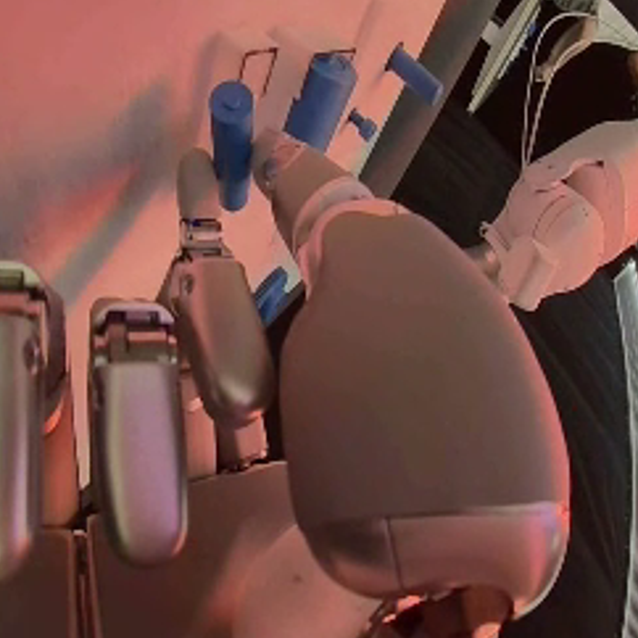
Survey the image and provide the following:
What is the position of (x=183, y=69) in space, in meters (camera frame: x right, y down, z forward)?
(-0.044, -0.065, 0.098)

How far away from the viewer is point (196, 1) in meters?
0.084

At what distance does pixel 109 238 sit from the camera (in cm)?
12.0

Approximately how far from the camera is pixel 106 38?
68mm

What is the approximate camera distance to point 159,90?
9.6cm

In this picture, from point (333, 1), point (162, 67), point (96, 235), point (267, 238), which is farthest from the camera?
point (267, 238)

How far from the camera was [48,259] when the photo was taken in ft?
0.321

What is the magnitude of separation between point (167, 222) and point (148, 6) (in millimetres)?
85

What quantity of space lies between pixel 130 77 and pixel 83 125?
0.018 m

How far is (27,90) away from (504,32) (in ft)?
5.834

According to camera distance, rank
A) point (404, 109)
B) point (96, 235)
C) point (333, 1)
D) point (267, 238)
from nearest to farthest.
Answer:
point (96, 235)
point (333, 1)
point (267, 238)
point (404, 109)

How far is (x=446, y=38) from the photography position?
359 millimetres

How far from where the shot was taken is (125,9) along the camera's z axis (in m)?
0.067

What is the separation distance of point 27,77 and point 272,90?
91 mm

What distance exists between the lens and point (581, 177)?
0.295m

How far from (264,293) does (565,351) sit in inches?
72.97

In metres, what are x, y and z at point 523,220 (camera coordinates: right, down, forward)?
(0.206, -0.072, 0.320)

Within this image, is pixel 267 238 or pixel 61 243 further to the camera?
pixel 267 238

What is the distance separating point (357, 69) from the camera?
0.193m

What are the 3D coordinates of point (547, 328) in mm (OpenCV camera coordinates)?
(1153, 65, 1620)

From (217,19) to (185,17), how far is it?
0.014 m

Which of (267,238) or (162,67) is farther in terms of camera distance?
(267,238)

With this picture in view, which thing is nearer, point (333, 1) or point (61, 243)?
point (61, 243)
